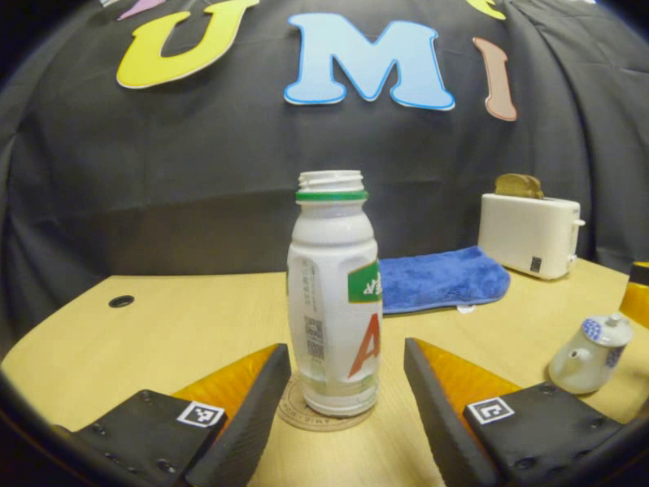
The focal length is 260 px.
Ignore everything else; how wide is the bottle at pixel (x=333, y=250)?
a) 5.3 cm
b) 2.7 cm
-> a)
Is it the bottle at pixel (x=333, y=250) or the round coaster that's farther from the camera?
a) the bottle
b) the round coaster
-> b)
